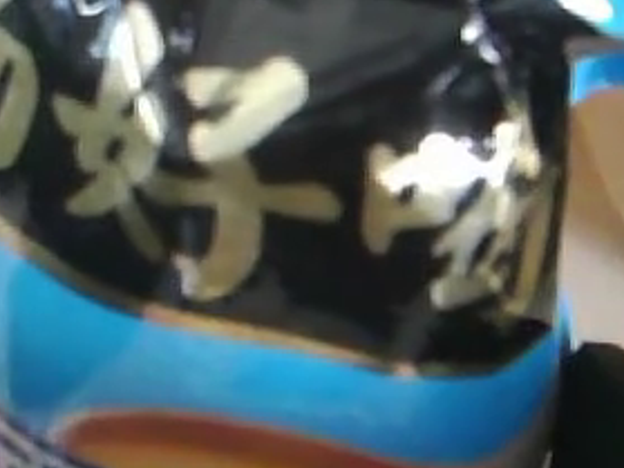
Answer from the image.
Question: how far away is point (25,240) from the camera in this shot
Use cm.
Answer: approximately 11.0 centimetres

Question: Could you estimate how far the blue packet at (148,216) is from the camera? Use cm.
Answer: approximately 9.6 centimetres

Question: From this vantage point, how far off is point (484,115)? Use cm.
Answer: approximately 8.6 centimetres

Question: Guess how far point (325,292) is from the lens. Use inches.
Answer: approximately 3.8 inches

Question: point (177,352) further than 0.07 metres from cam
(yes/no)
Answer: yes

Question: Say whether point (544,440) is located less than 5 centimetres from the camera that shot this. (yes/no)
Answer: no

